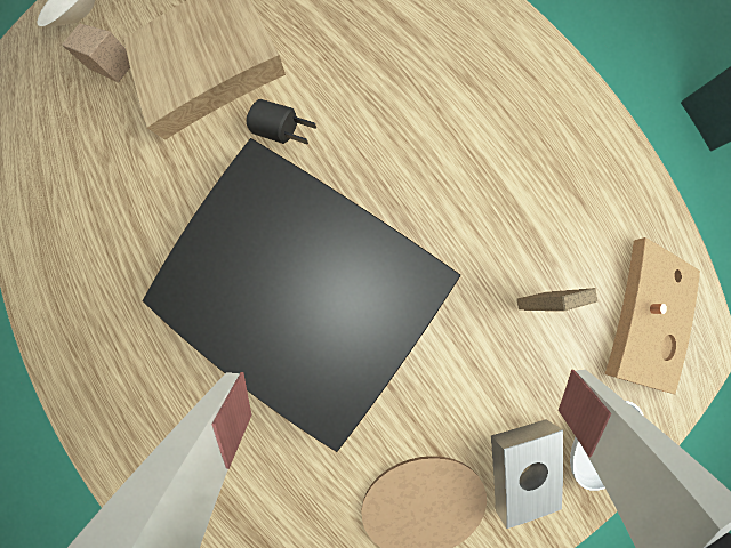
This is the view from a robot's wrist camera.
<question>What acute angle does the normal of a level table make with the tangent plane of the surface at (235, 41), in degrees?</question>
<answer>82</answer>
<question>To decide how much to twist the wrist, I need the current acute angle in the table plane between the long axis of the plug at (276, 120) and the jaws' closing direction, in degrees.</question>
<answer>22</answer>
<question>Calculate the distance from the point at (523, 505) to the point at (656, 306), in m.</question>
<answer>0.170</answer>
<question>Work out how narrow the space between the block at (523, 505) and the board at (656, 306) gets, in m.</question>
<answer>0.059</answer>
